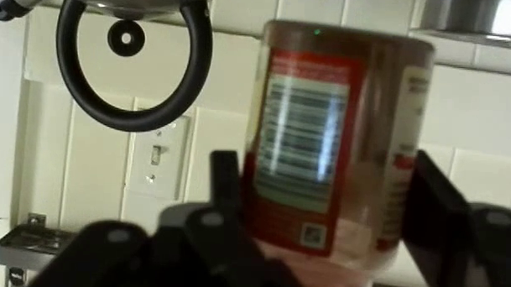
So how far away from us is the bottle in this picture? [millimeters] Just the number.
140
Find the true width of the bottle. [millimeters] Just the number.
39
